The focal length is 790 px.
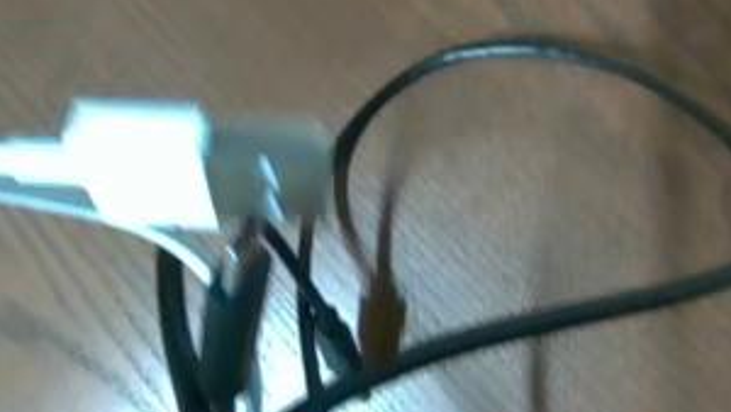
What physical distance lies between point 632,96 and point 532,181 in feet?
0.130

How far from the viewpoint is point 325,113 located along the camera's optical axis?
0.275 metres

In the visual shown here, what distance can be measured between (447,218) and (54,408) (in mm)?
170

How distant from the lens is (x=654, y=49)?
24.8 cm

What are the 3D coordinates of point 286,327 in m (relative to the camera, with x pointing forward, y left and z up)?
(0.276, 0.028, -0.043)

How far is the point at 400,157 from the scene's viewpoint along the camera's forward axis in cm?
26.7

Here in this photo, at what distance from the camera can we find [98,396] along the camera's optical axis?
0.295 m

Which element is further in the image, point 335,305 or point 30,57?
point 30,57

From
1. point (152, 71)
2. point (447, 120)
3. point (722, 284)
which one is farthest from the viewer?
point (152, 71)

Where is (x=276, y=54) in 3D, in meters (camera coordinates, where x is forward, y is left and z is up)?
(0.280, 0.031, 0.052)

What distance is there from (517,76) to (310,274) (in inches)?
3.75

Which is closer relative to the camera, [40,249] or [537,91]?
[537,91]

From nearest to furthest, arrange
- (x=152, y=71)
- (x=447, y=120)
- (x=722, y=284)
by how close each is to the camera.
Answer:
1. (x=722, y=284)
2. (x=447, y=120)
3. (x=152, y=71)

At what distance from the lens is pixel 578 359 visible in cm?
25.1

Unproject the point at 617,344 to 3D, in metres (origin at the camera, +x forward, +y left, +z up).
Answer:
(0.248, -0.079, -0.044)

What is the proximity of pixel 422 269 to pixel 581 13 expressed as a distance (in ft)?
0.312

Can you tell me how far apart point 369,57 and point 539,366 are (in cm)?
11.7

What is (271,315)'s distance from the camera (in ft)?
0.910

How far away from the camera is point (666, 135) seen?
24.7 cm

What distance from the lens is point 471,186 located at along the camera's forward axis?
26.1 cm

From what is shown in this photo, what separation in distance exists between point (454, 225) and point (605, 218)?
0.156ft

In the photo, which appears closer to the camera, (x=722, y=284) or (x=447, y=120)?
(x=722, y=284)

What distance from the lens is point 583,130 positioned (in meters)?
0.253
